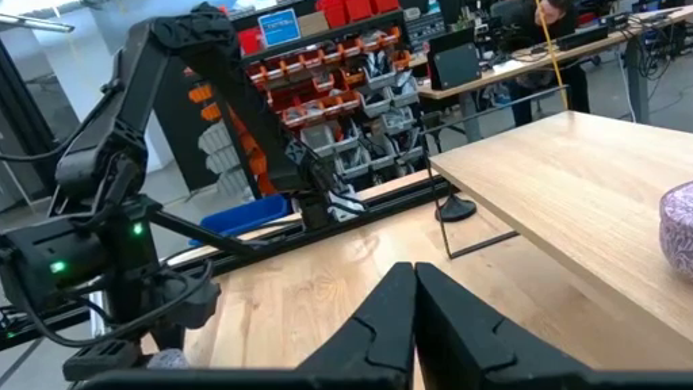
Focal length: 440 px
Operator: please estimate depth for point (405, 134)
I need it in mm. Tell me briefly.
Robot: Point (405, 134) sits 2562mm from the camera.
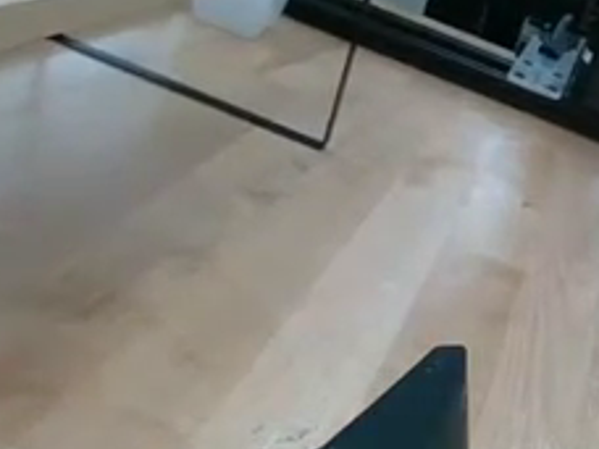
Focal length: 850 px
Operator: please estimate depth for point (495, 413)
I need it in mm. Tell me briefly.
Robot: Point (495, 413) sits 360mm from the camera.
